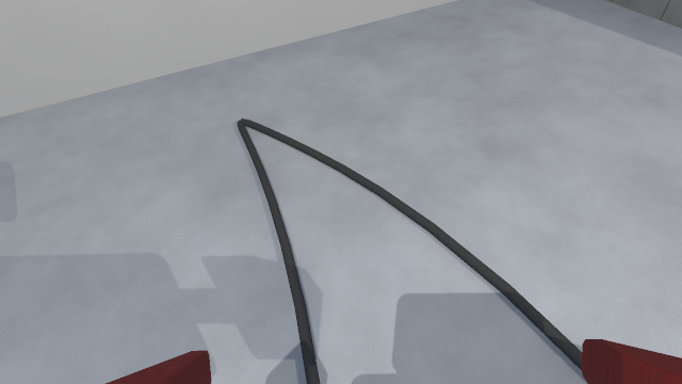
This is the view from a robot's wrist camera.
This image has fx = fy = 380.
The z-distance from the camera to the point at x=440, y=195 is 24 cm.
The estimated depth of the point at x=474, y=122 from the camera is 29 cm.
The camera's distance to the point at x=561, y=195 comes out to 23 cm.
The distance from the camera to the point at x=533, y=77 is 32 cm.
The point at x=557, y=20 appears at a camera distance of 39 cm.
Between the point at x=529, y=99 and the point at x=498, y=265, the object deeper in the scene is the point at x=529, y=99.
